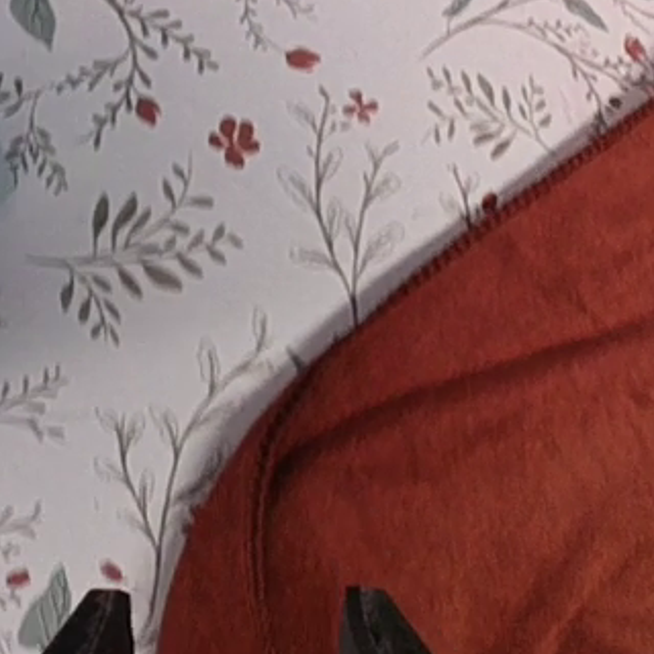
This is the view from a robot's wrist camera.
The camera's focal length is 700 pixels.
1. To set a cup down right next to the towel at pixel (601,448), which side of the image should it go on, left or right?
right
2. If the image were rotated 180 degrees, which side would the towel at pixel (601,448) be on, left or right?
left
